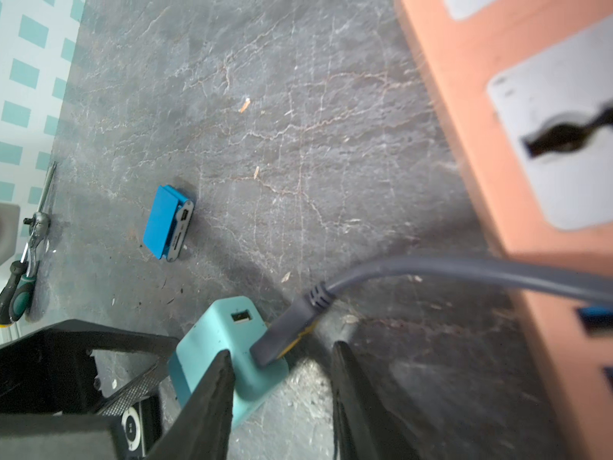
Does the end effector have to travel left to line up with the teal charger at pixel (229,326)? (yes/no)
yes

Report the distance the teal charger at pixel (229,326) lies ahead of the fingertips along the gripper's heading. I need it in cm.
It's 1.2 cm.

